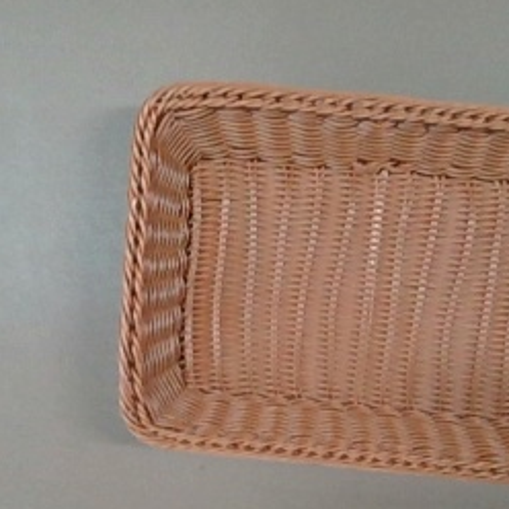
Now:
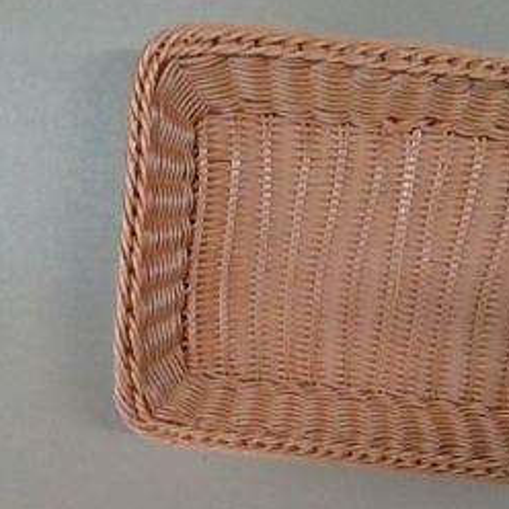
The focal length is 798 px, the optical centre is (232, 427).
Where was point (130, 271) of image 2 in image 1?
[132, 294]
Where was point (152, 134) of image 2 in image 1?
[152, 176]
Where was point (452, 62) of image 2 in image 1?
[409, 110]
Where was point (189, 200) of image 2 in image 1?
[185, 234]
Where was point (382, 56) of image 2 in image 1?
[348, 106]
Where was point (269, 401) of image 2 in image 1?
[259, 411]
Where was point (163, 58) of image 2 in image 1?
[160, 111]
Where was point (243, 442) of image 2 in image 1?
[234, 445]
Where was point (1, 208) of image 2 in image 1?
[19, 244]
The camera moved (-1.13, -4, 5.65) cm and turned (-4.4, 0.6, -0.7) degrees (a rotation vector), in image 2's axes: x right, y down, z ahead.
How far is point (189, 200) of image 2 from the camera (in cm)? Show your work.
Same point in image 1: (185, 234)
Lens distortion: small
Without the rotation = (185, 234) rotated by (4.4, -0.6, 0.7) degrees = (178, 167)
Shift in y = 167 - 200 = -33 px
Pixels from centre = 167 - 427 = -260 px
Depth = (focal length * move down - pixels from centre * move ahead) / shift = (798 * (-4) - (-260) * 5.65) / (-33) = (-3192 - (-1469)) / (-33) = -1723 / (-33) = 52.2 cm
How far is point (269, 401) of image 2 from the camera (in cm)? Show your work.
Same point in image 1: (259, 411)
Lens distortion: small
Without the rotation = (259, 411) rotated by (4.4, -0.6, 0.7) degrees = (251, 350)
Shift in y = 350 - 401 = -51 px
Pixels from centre = 350 - 427 = -77 px
Depth = (focal length * move down - pixels from centre * move ahead) / shift = (798 * (-4) - (-77) * 5.65) / (-51) = (-3192 - (-435.05)) / (-51) = -2756.95 / (-51) = 54.1 cm
